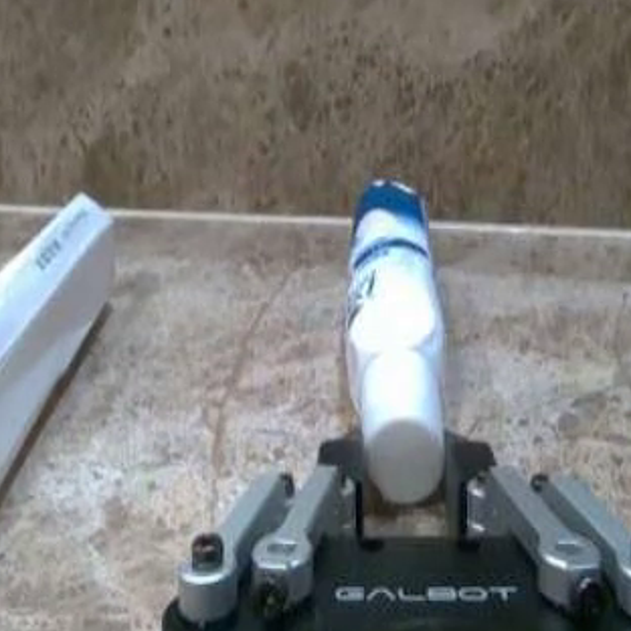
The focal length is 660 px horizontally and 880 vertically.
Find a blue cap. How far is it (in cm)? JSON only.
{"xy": [385, 195], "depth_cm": 30.7}
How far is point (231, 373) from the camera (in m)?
0.272
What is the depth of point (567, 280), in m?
0.323
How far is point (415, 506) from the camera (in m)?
0.216
